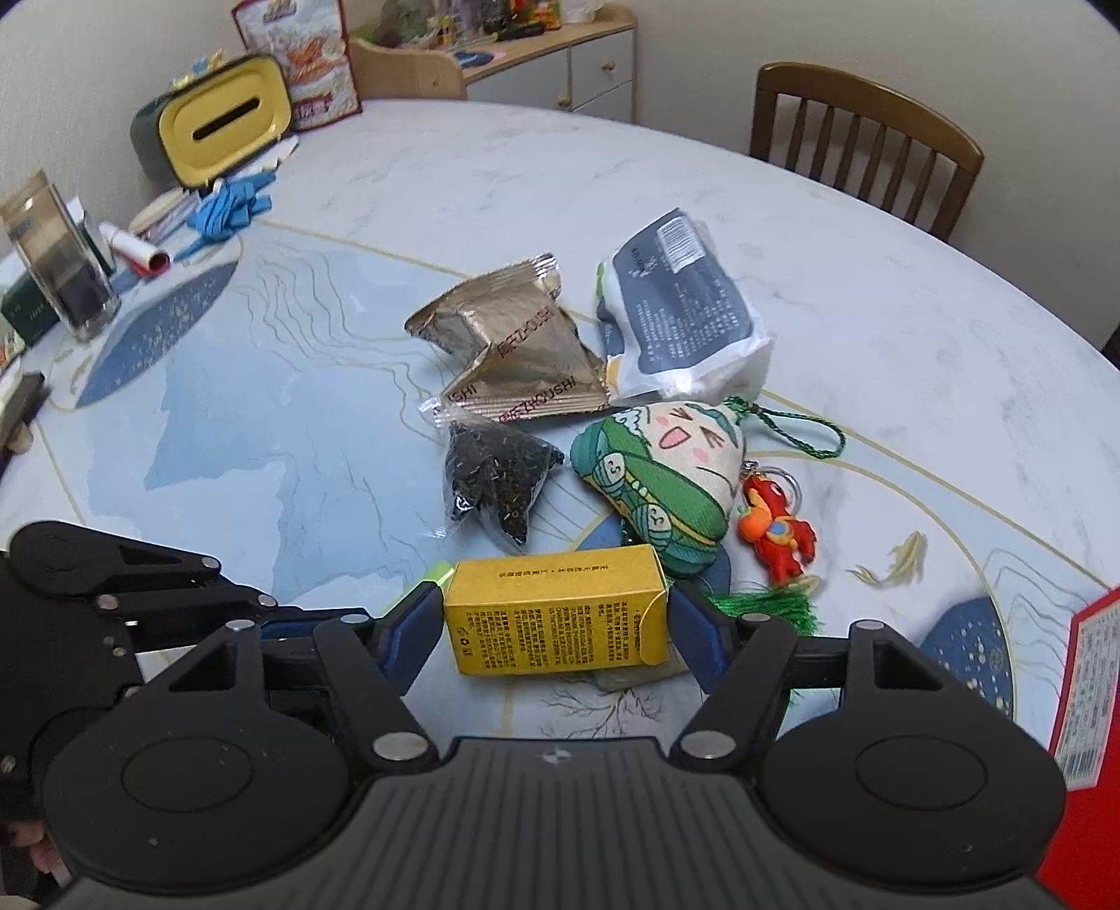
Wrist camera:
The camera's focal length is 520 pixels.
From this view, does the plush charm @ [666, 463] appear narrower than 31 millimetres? No.
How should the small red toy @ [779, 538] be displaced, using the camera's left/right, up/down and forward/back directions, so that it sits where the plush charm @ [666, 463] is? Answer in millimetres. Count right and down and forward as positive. (-51, -32, -7)
